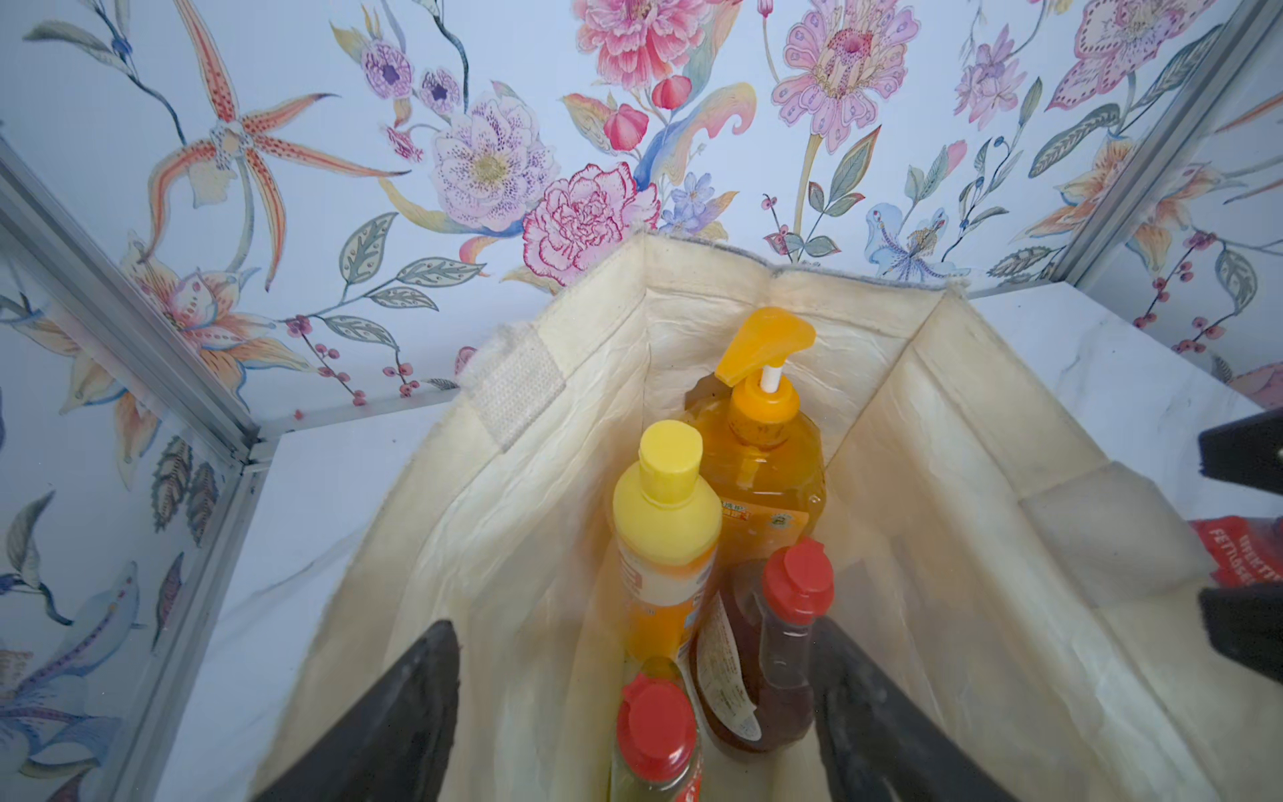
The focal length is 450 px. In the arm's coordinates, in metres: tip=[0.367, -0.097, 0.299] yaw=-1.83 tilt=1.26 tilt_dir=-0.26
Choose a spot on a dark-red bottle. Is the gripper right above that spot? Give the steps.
Dark-red bottle: pixel (750, 655)
Spot straight below the gripper: (637, 734)
Error right in the image ~ 0.056 m
Error up in the image ~ 0.041 m
Image right, in the arm's axes = (cos(yaw), sin(yaw)) = (cos(-1.83), sin(-1.83)) = (-0.256, -0.967)
Image up, in the arm's axes = (-sin(yaw), cos(yaw)) = (0.967, -0.256)
Move = error right * image right + error up * image up = 0.056 * (-0.256, -0.967) + 0.041 * (0.967, -0.256) = (0.025, -0.065) m
Target = tip + move = (0.367, -0.097) + (0.025, -0.065) = (0.392, -0.162) m
Length of the move = sqrt(0.025**2 + (-0.065)**2) = 0.070 m
Lined up (within 0.02 m)? 0.070 >= 0.02, so no
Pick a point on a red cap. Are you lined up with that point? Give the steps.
Red cap: pixel (799, 569)
Spot straight below the gripper: (637, 734)
Error right in the image ~ 0.069 m
Error up in the image ~ 0.053 m
Image right, in the arm's axes = (cos(yaw), sin(yaw)) = (cos(-1.83), sin(-1.83)) = (-0.256, -0.967)
Image up, in the arm's axes = (-sin(yaw), cos(yaw)) = (0.967, -0.256)
Move = error right * image right + error up * image up = 0.069 * (-0.256, -0.967) + 0.053 * (0.967, -0.256) = (0.034, -0.080) m
Target = tip + move = (0.367, -0.097) + (0.034, -0.080) = (0.401, -0.177) m
Length of the move = sqrt(0.034**2 + (-0.080)**2) = 0.087 m
Lined up (within 0.02 m)? 0.087 >= 0.02, so no
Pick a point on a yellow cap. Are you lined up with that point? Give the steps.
Yellow cap: pixel (670, 452)
Spot straight below the gripper: (637, 734)
Error right in the image ~ 0.014 m
Error up in the image ~ 0.084 m
Image right, in the arm's axes = (cos(yaw), sin(yaw)) = (cos(-1.83), sin(-1.83)) = (-0.256, -0.967)
Image up, in the arm's axes = (-sin(yaw), cos(yaw)) = (0.967, -0.256)
Move = error right * image right + error up * image up = 0.014 * (-0.256, -0.967) + 0.084 * (0.967, -0.256) = (0.078, -0.035) m
Target = tip + move = (0.367, -0.097) + (0.078, -0.035) = (0.445, -0.132) m
Length of the move = sqrt(0.078**2 + (-0.035)**2) = 0.085 m
Lined up (within 0.02 m)? 0.085 >= 0.02, so no
